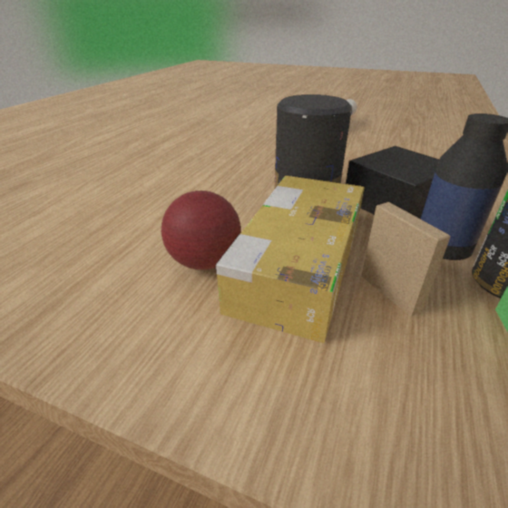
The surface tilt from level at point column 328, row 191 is 0 deg.
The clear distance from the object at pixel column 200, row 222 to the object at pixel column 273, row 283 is 0.8 centimeters.
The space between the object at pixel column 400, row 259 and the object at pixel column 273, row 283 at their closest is 1.4 centimeters.
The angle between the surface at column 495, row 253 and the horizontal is 90 deg.
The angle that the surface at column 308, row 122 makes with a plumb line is 0 deg.
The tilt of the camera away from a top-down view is 55 deg.
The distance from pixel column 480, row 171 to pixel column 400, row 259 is 9.8 centimeters.
